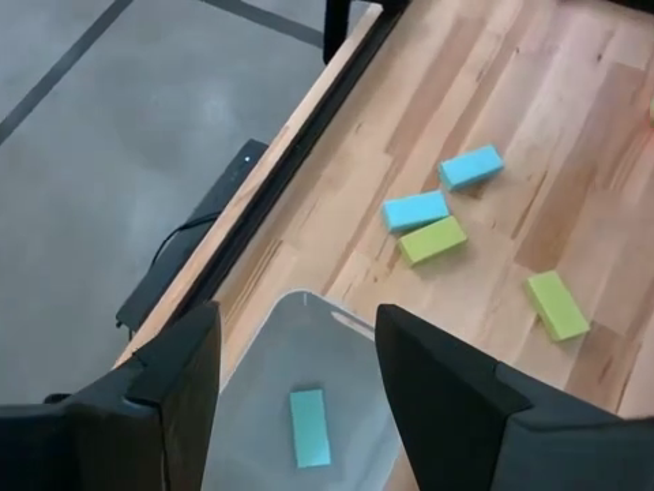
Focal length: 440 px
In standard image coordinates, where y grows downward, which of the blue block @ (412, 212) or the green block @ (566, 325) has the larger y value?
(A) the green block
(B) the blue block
(A) the green block
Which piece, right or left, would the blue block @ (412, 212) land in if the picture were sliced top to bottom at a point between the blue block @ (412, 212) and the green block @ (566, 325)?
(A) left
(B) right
(A) left
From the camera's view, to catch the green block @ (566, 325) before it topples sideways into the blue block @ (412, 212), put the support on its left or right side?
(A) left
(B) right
(A) left
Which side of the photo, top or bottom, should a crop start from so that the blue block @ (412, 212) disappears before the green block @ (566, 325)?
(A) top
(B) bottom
(A) top
